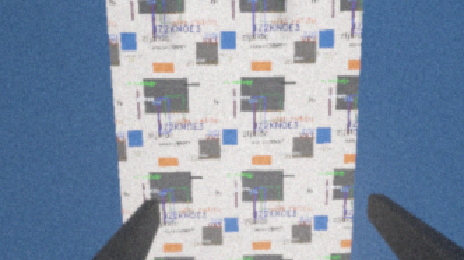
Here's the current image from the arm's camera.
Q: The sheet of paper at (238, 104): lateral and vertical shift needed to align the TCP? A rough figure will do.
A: left by 8 millimeters, up by 19 millimeters
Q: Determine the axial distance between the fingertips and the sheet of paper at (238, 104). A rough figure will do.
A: ~136 millimeters
